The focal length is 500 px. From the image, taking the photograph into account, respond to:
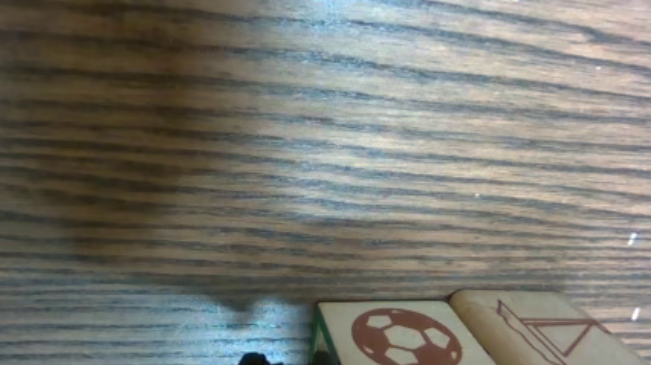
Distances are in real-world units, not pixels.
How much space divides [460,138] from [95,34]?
0.071 m

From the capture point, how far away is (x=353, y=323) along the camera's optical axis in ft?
0.327

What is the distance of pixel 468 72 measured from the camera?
3.87 inches

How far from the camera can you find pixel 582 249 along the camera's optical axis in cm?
11.9

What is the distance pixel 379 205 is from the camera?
0.104m

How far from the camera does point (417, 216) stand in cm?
10.6

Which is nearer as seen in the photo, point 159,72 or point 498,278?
point 159,72

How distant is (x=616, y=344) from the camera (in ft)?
0.328

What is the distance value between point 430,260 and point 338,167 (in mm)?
31

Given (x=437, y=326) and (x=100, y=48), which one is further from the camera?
(x=437, y=326)

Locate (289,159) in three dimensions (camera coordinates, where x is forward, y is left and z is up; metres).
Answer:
(0.096, 0.007, 0.004)

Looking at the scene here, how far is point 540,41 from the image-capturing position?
0.327 feet

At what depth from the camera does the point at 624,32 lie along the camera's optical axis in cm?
10.3

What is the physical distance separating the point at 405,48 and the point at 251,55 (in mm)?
28

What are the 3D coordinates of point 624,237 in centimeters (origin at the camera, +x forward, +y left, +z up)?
(12.0, -6.8, -1.3)

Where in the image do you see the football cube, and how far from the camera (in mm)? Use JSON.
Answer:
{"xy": [405, 364], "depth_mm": 88}

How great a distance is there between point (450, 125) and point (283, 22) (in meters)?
0.038

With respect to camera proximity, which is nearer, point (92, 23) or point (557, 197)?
point (92, 23)
